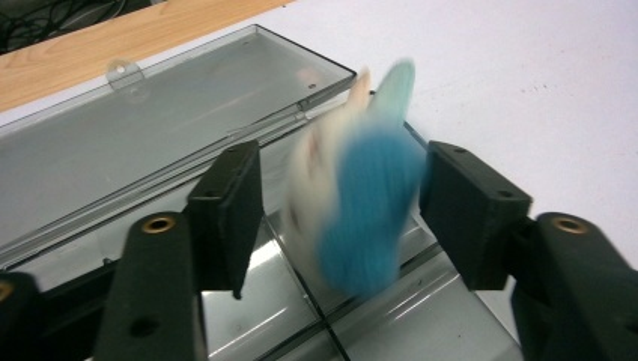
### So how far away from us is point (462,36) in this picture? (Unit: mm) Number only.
221

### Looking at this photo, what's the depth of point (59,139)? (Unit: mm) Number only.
186

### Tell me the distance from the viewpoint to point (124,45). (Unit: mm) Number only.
256

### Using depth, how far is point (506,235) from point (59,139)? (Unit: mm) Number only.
225

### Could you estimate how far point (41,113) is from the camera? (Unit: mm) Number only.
196

